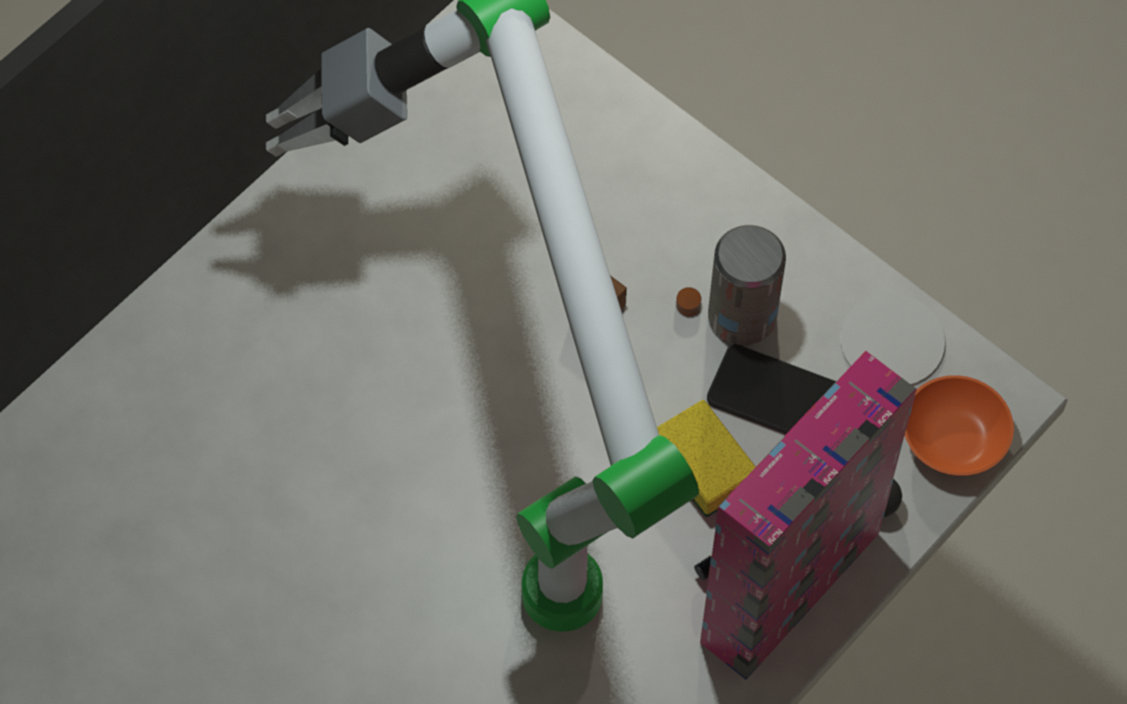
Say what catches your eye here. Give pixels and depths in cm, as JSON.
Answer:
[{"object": "cap", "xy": [688, 301], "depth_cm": 274.0}, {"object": "sponge", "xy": [708, 454], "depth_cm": 264.5}]

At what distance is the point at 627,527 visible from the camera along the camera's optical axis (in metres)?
2.19

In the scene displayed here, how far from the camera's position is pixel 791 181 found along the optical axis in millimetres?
3655

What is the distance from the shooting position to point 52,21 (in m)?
2.37

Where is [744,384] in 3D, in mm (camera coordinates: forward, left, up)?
(2708, -169, -30)

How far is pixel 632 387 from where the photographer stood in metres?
2.23

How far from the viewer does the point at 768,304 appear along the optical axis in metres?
2.67

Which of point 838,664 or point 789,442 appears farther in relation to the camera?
point 838,664

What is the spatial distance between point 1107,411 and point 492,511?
112.4cm

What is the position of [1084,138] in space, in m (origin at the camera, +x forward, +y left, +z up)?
(3.688, -0.664, 0.272)

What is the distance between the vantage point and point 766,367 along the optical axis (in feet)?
8.91

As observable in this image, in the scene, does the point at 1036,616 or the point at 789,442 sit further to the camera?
the point at 1036,616

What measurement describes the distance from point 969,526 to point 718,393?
0.83 meters

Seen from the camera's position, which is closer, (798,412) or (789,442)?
(789,442)

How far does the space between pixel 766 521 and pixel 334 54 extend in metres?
0.59

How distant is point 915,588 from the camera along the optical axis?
3402 mm

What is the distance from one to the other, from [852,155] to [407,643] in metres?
1.30

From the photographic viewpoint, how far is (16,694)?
2570 millimetres
